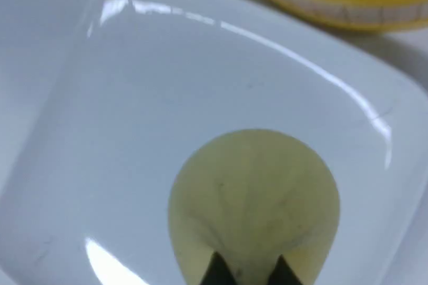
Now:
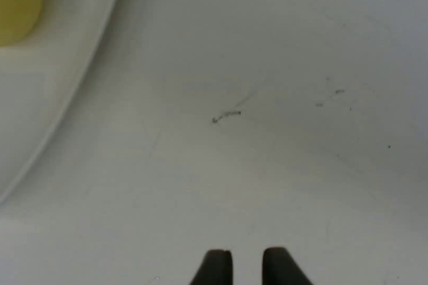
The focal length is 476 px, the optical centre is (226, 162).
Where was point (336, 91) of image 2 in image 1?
out of view
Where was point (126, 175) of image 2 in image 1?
out of view
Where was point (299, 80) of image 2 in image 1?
out of view
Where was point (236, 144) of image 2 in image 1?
out of view
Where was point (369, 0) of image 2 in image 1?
out of view
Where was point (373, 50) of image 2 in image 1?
out of view
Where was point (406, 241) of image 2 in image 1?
out of view
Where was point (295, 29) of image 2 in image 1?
out of view
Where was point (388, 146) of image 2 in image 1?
out of view
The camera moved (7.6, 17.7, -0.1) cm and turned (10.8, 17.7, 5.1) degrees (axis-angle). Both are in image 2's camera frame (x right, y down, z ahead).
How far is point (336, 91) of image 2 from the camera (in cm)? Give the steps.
In image 1: out of view, so can't triangulate
Depth by eye ≈ 26.0 cm
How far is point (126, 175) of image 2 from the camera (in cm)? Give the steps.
In image 1: out of view, so can't triangulate
Depth by eye ≈ 25.7 cm
